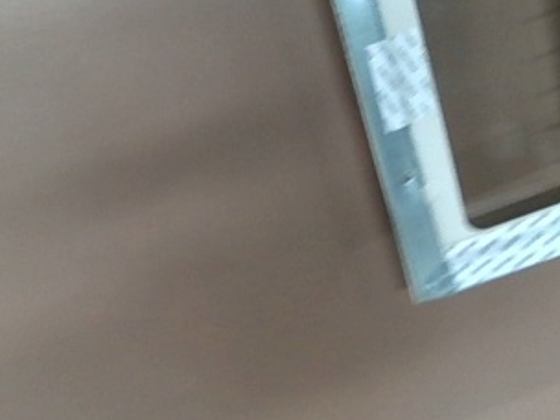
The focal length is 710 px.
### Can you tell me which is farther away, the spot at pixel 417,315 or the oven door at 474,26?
The spot at pixel 417,315.

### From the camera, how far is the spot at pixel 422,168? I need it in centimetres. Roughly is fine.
42 centimetres.

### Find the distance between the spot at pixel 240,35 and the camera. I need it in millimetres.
406 millimetres.

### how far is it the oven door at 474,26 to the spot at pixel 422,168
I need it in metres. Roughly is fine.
0.09 metres.

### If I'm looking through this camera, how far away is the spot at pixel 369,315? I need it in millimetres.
490 millimetres.

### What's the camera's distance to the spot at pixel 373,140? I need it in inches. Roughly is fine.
16 inches.

